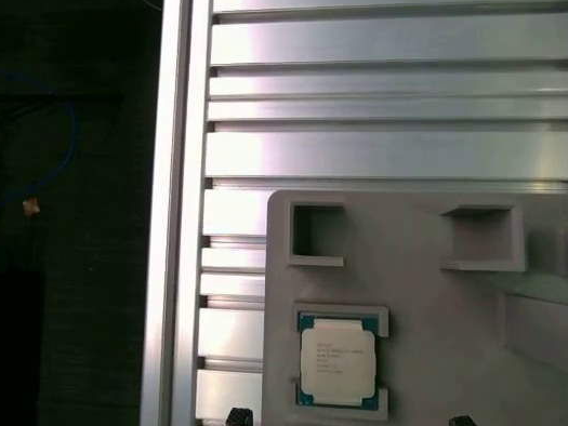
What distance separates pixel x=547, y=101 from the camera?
About 0.29 m
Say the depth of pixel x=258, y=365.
About 0.28 m
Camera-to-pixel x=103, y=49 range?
About 1.29 m
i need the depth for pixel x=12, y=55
About 1.29 m
